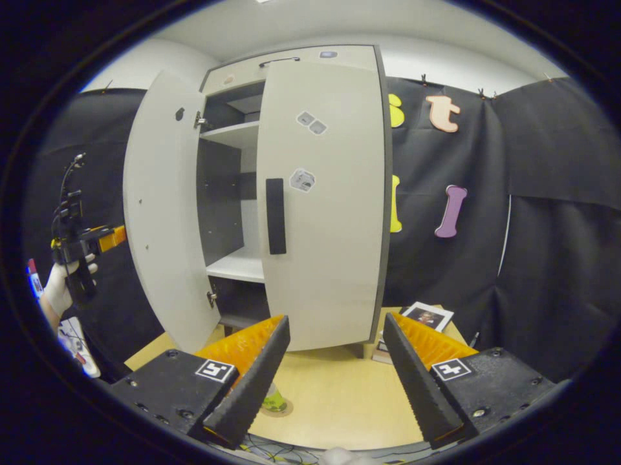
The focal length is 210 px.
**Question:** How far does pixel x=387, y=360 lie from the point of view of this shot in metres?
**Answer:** approximately 0.484 m

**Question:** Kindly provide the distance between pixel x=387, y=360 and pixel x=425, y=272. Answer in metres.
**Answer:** approximately 0.522 m

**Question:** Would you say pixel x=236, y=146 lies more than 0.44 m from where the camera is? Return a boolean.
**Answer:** true

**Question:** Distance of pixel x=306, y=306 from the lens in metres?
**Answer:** approximately 0.383 m

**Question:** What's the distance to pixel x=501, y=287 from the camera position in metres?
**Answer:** approximately 0.674 m

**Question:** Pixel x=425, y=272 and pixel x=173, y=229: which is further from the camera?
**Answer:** pixel x=425, y=272

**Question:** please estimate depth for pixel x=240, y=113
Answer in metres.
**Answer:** approximately 0.578 m

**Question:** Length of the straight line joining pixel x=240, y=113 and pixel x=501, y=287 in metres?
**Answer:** approximately 1.455 m

